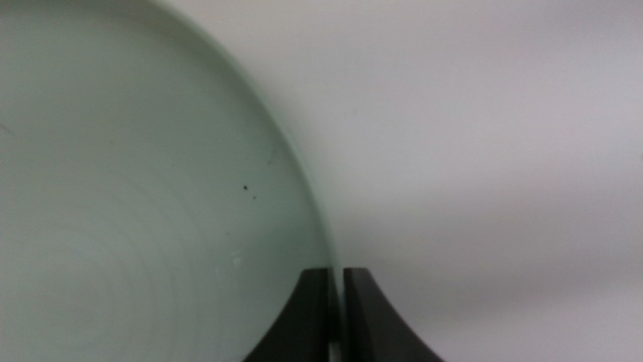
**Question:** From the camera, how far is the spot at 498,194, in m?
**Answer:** 0.130 metres

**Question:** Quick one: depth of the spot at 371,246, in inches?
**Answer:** 5.2 inches

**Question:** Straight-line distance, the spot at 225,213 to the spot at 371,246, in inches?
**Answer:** 1.7 inches

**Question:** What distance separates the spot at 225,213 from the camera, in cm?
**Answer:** 13.0 centimetres

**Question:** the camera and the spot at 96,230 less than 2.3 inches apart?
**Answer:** no

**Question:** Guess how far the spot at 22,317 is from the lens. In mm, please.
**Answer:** 138 millimetres

